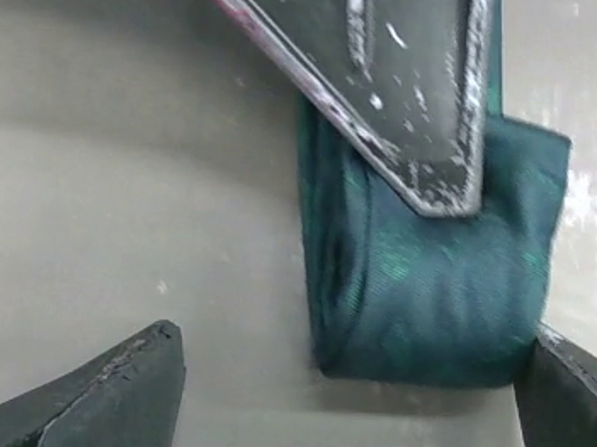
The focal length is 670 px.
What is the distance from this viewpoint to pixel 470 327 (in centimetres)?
12.4

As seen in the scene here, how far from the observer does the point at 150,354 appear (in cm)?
12.8

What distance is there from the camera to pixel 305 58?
0.124m

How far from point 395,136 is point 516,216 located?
0.028m

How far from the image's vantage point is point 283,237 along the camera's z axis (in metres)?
0.159

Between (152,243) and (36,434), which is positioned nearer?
(36,434)

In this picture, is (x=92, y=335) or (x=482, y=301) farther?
(x=92, y=335)

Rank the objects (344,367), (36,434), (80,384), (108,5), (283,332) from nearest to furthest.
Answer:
1. (36,434)
2. (80,384)
3. (344,367)
4. (283,332)
5. (108,5)

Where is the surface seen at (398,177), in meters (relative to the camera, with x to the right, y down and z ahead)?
(0.019, -0.009, 0.127)

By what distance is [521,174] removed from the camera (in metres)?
0.127

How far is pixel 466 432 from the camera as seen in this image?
0.481ft

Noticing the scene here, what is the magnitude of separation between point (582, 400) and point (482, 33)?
0.224ft

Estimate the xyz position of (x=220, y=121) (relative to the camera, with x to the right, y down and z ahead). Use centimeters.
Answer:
(-1.9, -2.5, 16.7)

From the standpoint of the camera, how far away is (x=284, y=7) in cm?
12.2

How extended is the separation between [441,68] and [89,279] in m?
0.093

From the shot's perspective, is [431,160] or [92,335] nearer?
[431,160]

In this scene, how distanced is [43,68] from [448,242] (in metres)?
0.112

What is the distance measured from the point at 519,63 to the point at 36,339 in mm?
136

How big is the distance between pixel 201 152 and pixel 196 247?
0.024 metres

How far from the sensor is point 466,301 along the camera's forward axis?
4.90 inches

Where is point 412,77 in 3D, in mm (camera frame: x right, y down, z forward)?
(22, -27, 125)

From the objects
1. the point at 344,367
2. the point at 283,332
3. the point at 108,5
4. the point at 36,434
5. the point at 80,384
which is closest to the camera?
the point at 36,434

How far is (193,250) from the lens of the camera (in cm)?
15.9
